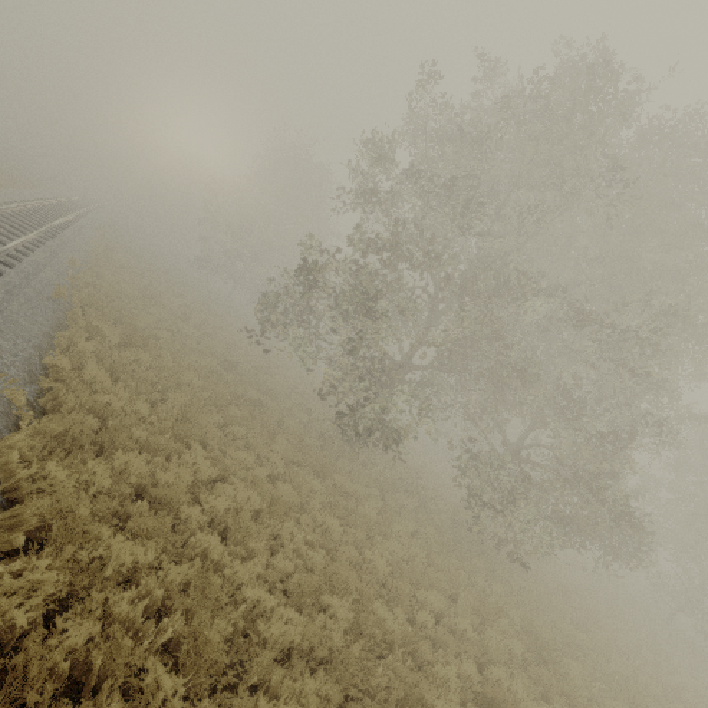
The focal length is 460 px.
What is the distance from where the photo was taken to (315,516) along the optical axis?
10.5 meters

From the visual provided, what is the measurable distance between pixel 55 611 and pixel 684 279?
61.8ft

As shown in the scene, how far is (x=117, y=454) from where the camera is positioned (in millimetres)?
7198

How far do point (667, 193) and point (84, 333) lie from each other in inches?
776

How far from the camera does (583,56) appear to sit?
1572 cm

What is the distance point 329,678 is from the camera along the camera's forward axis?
613 centimetres

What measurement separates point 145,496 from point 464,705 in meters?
6.29

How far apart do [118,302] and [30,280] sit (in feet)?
15.8

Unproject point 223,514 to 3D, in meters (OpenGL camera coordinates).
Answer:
(-2.31, -2.80, -8.01)

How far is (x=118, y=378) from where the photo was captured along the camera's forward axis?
36.4 feet

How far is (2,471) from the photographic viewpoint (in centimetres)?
555

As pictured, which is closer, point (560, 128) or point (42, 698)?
point (42, 698)

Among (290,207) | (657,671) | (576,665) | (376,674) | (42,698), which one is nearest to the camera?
(42,698)

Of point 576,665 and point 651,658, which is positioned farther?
point 651,658

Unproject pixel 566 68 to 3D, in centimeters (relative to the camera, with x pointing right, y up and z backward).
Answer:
(791, 1074, -1731)

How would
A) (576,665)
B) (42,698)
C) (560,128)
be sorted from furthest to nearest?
(560,128) > (576,665) > (42,698)

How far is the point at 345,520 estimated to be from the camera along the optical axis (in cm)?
1118

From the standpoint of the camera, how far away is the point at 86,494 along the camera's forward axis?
623 centimetres

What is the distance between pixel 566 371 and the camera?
17.9 metres

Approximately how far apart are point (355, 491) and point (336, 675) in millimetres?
7804

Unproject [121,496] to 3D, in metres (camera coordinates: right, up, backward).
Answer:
(-3.66, -2.21, -7.07)

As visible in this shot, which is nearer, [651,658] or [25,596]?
[25,596]
